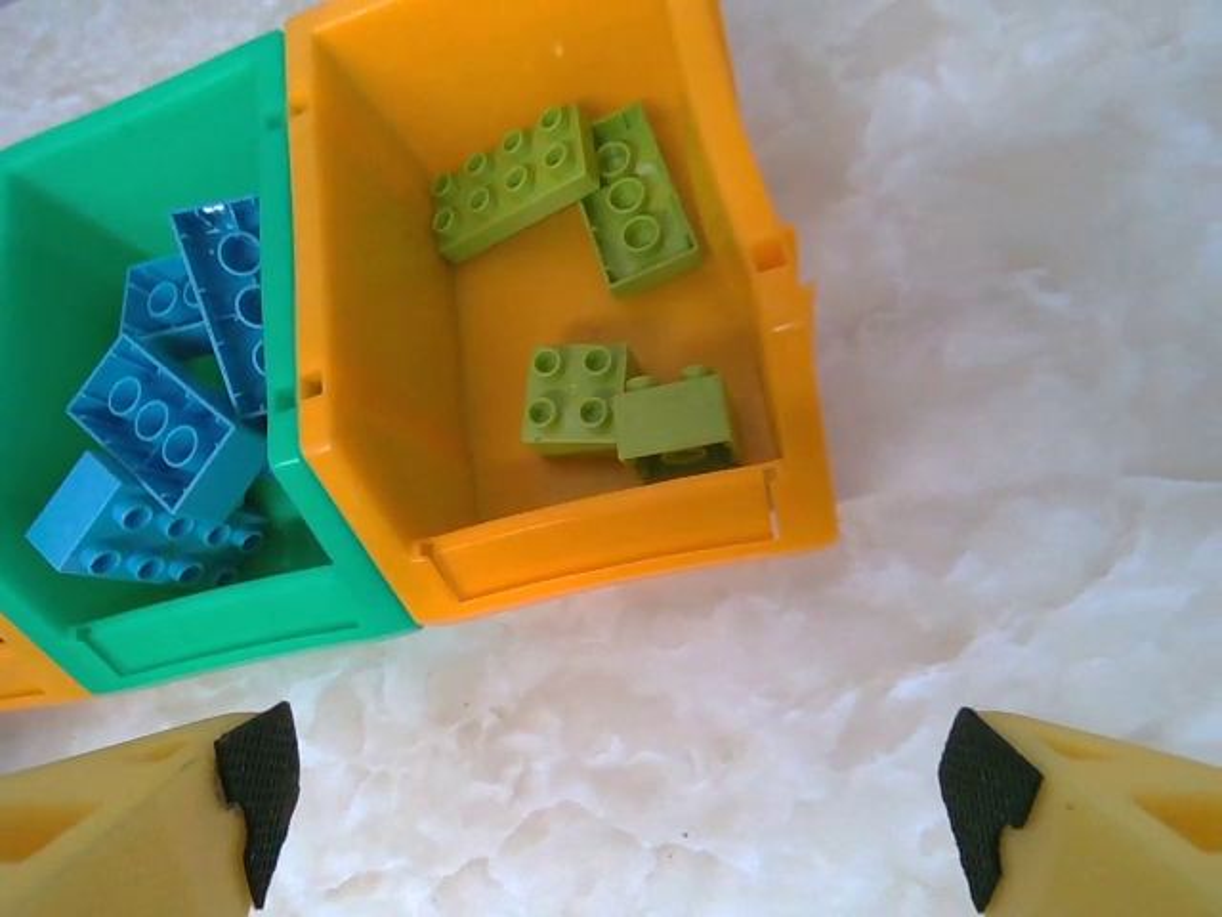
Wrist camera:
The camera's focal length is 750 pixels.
The distance from the camera to the orange bin located at [413, 342] is 233 mm.
The estimated depth of the lime green rectangular plastic brick located at [541, 170] from the camera is 249 mm.
The length of the lime green rectangular plastic brick located at [541, 170] is about 63 mm.
The direct distance between the orange bin located at [413, 342] and the lime green rectangular plastic brick located at [541, 170] works out to 73 mm.
